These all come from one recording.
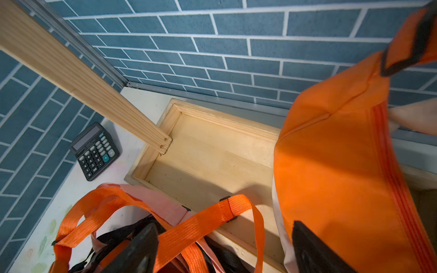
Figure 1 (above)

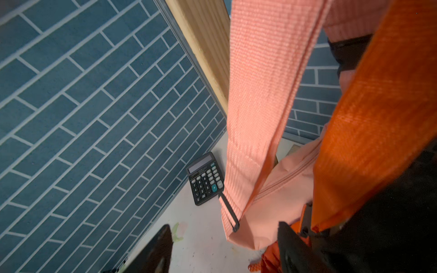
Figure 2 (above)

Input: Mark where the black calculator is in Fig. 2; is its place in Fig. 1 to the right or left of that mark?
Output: Left
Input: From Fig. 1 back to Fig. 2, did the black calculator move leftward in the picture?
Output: No
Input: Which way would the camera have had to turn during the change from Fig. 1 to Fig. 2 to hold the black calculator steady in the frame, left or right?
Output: Right
